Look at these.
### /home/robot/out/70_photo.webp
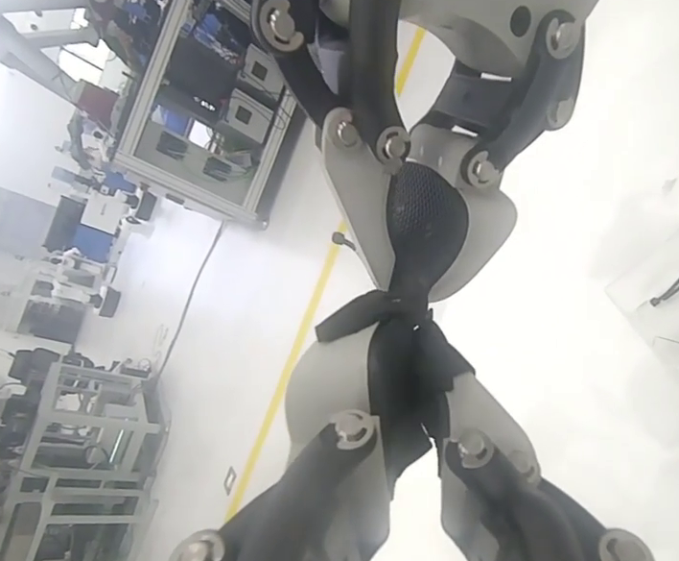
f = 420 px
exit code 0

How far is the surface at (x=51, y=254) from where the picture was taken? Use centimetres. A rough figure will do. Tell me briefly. Depth: 639 cm.
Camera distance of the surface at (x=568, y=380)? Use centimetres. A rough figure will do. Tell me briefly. Looks like 29 cm.
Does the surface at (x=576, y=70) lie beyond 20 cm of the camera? no
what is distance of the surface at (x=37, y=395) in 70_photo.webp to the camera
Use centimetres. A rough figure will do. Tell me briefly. 370 cm, roughly.
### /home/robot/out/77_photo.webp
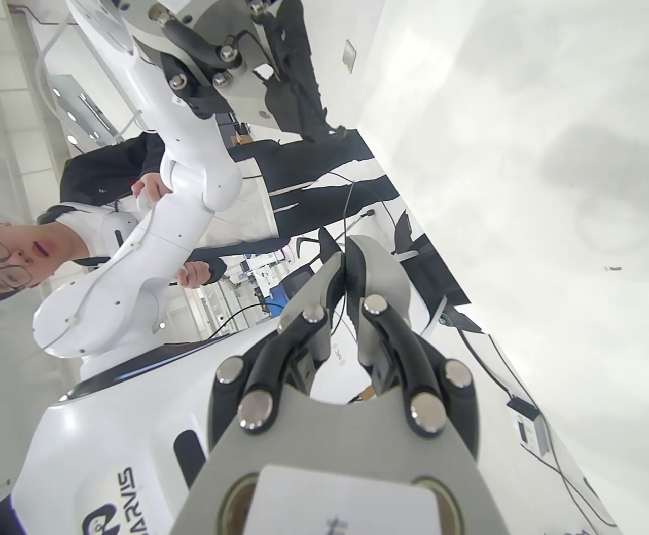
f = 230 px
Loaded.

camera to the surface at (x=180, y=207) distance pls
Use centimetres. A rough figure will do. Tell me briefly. That's 40 cm.
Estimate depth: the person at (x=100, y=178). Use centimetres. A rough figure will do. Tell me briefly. I'd estimate 66 cm.
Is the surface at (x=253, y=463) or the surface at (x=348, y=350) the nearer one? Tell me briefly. Closer: the surface at (x=253, y=463)
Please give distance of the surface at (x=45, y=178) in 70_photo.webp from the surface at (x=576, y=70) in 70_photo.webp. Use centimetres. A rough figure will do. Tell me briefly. About 732 cm, straight-line.
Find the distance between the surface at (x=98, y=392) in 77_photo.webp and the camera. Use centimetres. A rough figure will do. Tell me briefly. I'd say 28 cm.
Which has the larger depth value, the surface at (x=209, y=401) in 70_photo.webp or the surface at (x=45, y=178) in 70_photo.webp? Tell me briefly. The surface at (x=45, y=178) in 70_photo.webp is further away.
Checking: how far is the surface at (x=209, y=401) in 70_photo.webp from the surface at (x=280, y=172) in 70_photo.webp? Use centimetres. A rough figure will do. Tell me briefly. Roughly 167 cm in a straight line.
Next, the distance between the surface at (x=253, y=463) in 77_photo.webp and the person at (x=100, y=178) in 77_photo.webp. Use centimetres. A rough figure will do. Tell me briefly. 96 cm
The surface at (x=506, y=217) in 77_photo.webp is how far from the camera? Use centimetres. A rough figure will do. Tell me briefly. Depth: 31 cm.
